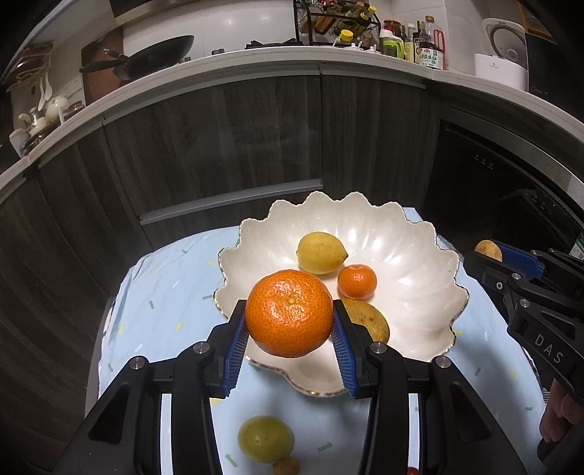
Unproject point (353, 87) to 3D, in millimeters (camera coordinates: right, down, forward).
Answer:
(172, -430, 466)

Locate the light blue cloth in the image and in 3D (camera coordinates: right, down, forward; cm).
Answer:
[164, 303], at (-17.8, 7.8, 27.8)

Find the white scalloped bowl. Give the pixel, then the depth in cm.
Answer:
[416, 262], 27.0 cm

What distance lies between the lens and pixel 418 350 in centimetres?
17.8

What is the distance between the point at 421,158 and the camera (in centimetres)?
64.0

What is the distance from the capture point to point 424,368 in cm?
6.3

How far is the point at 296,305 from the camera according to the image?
9.5 centimetres

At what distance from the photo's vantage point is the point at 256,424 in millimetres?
141

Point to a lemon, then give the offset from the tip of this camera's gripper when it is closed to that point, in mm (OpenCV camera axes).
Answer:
(321, 253), offset (39, -29, 135)

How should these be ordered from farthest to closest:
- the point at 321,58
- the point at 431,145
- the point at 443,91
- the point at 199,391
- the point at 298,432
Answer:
1. the point at 431,145
2. the point at 443,91
3. the point at 321,58
4. the point at 298,432
5. the point at 199,391

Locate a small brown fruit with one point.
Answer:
(286, 466)

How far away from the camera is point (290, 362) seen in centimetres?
19.0

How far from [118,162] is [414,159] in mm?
932

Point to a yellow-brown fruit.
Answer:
(368, 323)

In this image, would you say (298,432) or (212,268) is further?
(212,268)

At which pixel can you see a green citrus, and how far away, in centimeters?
[264,439], 12.8 centimeters

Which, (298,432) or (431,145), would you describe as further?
(431,145)

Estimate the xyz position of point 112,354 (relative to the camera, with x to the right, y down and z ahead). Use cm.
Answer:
(-23.6, 14.2, 20.4)

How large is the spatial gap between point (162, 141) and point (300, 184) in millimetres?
414

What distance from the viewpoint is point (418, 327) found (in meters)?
0.212

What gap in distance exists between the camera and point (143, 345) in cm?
22.5

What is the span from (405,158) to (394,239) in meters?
0.503

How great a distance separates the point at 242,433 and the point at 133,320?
8.79 inches
